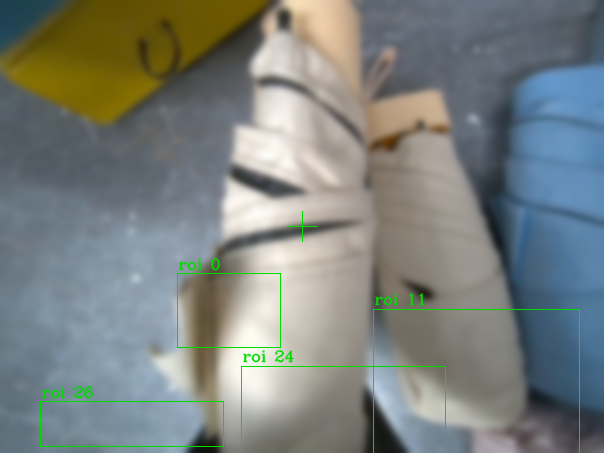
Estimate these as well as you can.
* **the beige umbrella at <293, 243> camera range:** 5 centimetres
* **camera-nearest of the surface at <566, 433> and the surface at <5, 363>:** the surface at <566, 433>
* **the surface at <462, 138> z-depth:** 17 centimetres
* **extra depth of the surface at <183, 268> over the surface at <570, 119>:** 7 centimetres
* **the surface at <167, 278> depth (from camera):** 21 centimetres
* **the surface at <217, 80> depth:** 22 centimetres
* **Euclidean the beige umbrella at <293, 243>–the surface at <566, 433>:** 18 centimetres
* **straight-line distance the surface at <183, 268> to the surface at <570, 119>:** 27 centimetres
